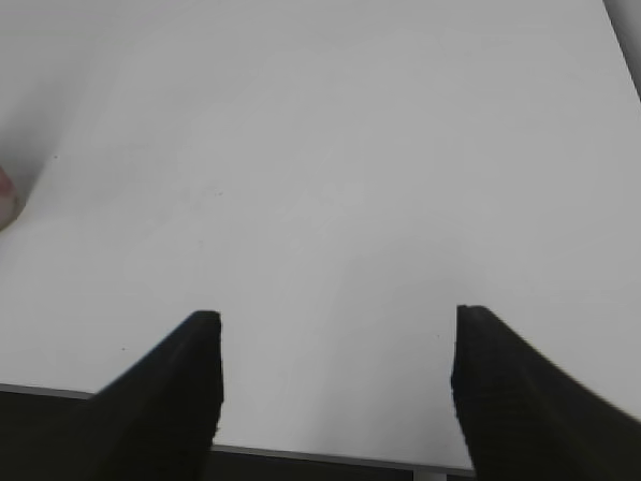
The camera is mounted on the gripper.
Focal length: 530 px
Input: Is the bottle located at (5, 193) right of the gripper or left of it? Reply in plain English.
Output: The side of the gripper that the bottle located at (5, 193) is on is the left.
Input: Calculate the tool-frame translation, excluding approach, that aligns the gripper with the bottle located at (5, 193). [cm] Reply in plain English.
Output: The alignment correction needed for the bottle located at (5, 193) in the tool frame is 26.1 centimeters to the left and 7.0 centimeters down.
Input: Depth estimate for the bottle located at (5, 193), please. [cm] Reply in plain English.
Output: The bottle located at (5, 193) sits 42.3 centimeters from the camera.
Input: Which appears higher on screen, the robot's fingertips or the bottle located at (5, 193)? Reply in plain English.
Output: The bottle located at (5, 193) is higher in the photo.
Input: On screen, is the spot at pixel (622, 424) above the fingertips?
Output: No.
